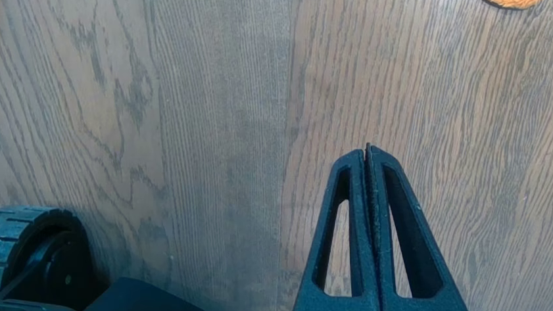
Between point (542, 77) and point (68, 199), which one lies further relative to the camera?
point (68, 199)

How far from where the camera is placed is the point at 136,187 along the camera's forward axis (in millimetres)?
491

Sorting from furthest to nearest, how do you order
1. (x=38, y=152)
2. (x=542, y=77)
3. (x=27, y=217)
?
(x=38, y=152), (x=27, y=217), (x=542, y=77)

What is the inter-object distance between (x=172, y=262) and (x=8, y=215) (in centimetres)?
17.3

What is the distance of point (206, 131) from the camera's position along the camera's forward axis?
1.474ft

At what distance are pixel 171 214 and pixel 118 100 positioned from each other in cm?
13.6

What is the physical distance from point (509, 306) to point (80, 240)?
20.14 inches

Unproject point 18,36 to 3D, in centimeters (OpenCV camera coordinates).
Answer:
(-24.4, -11.3, 44.4)

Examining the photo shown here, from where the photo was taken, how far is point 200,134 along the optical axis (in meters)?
0.452

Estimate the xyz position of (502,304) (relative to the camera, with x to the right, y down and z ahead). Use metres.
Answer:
(0.275, 0.182, 0.476)

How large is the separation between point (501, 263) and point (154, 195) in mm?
401

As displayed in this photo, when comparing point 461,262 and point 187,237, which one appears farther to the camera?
point 187,237

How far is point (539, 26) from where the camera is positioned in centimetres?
35.4

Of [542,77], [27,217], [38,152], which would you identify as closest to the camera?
[542,77]

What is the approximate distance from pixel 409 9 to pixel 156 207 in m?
0.339

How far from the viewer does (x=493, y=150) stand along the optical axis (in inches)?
15.84

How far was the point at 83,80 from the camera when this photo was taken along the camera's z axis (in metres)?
0.451

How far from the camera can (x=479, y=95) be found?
384mm

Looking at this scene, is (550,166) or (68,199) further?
(68,199)

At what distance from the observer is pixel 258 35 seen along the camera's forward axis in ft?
1.318

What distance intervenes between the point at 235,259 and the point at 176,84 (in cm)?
21.1

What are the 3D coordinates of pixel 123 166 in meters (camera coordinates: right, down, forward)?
(-0.163, 0.012, 0.482)

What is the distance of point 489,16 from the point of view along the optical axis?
1.171 ft
